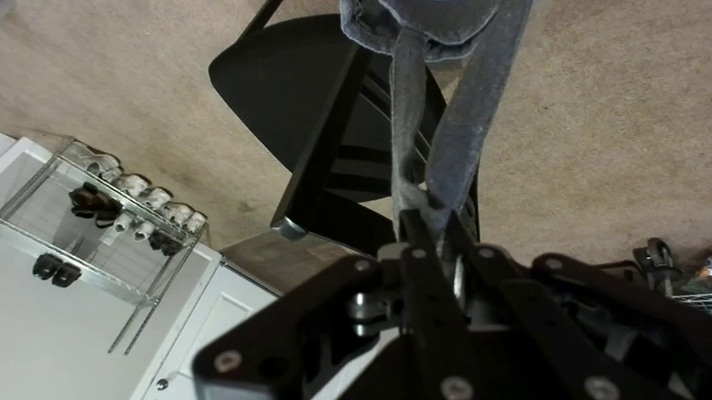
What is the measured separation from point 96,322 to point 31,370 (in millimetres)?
365

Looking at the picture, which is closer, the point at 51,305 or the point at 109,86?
the point at 109,86

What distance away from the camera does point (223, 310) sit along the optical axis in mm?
3045

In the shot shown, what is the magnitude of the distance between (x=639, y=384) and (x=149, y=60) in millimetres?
1821

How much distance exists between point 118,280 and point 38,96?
1.073 meters

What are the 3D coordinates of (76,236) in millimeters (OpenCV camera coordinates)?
(-1731, 222, 2504)

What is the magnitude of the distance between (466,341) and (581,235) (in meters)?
1.745

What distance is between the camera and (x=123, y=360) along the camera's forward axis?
8.268ft

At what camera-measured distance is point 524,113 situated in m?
1.235

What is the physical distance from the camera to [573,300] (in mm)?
114

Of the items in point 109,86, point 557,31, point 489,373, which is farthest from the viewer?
point 109,86

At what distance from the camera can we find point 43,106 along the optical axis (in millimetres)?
2142

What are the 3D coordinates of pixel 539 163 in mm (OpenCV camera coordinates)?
(609, -127, 1374)

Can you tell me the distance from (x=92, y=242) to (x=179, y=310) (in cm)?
71.2

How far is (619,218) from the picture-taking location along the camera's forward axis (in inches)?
57.39

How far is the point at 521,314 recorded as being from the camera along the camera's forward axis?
92 mm

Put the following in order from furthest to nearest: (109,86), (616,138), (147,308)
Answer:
(147,308), (109,86), (616,138)

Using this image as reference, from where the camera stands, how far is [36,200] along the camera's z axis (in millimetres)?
2423

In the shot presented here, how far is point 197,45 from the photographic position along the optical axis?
1429 mm

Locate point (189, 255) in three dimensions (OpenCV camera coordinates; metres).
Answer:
(-1.215, 0.393, 2.937)

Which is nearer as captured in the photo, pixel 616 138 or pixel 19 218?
pixel 616 138

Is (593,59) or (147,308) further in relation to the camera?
(147,308)

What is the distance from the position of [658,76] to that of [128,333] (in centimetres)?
291.6
